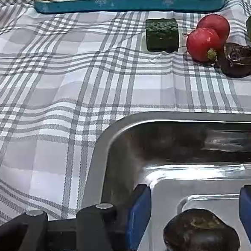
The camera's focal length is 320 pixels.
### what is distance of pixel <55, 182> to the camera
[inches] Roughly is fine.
9 in

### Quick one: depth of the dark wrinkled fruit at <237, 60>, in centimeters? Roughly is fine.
30 cm

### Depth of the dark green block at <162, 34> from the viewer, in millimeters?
339 mm

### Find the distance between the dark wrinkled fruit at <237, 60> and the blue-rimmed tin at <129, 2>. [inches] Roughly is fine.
8 in

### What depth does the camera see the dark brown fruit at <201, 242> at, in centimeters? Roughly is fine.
15 cm

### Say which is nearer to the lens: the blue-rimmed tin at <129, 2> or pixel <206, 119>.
pixel <206, 119>

